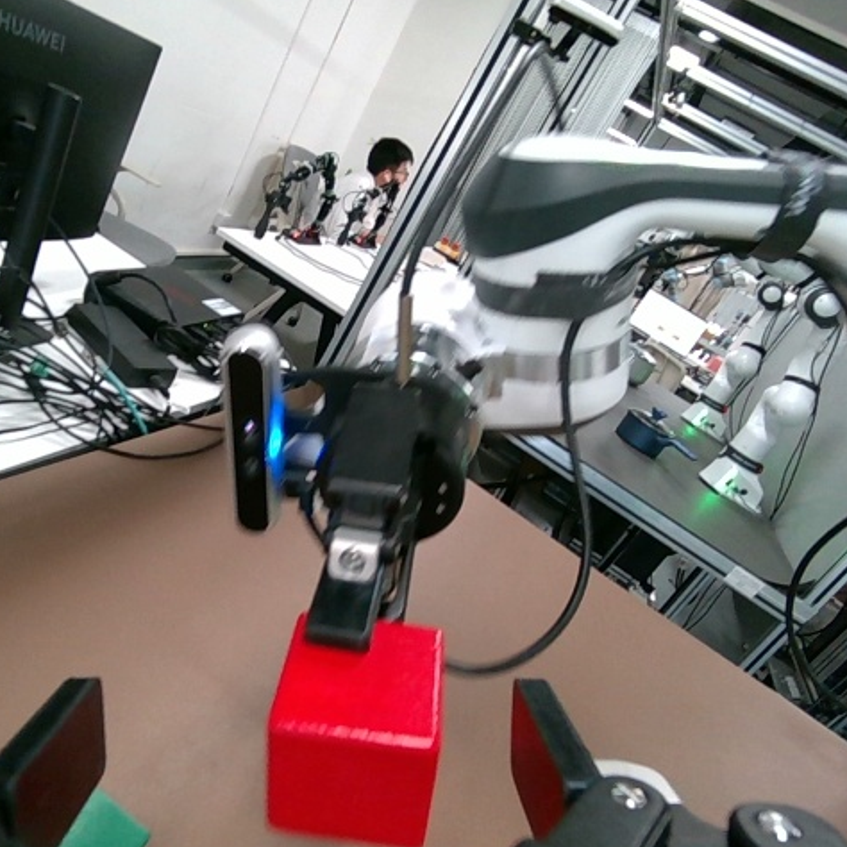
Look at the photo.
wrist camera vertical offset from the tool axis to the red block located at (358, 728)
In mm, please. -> down: 64 mm
